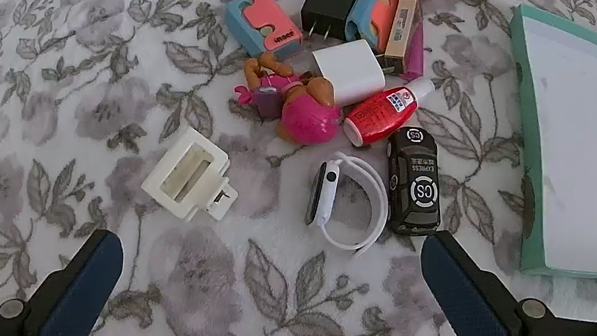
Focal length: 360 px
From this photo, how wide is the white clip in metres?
around 0.06 m
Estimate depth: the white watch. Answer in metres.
around 0.22 m
